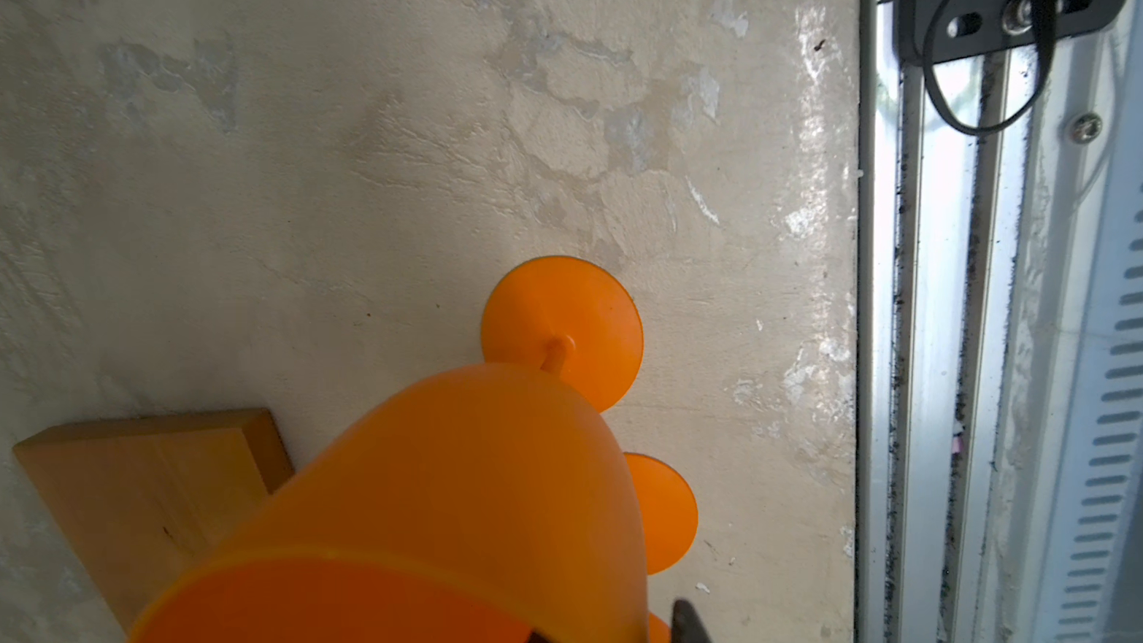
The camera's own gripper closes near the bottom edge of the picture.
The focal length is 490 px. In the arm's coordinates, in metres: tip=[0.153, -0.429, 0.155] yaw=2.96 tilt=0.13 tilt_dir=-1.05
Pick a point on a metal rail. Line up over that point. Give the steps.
Metal rail: at (930, 380)
Where the gripper would land: (637, 351)
Gap right in the picture: about 0.137 m
Gap up in the picture: about -0.012 m
Picture right, in the arm's axes = (cos(yaw), sin(yaw)) = (cos(2.96), sin(2.96)) = (-0.984, 0.181)
Picture up, in the arm's axes = (-sin(yaw), cos(yaw)) = (-0.181, -0.984)
Move = gap right * picture right + gap up * picture up = 0.137 * (-0.984, 0.181) + (-0.012) * (-0.181, -0.984) = (-0.133, 0.037) m
Target = tip + move = (0.153, -0.429) + (-0.133, 0.037) = (0.020, -0.392) m
Distance to move = sqrt((-0.133)^2 + 0.037^2) = 0.138 m
Lined up before the move (within 0.02 m)? 0.138 >= 0.02, so no
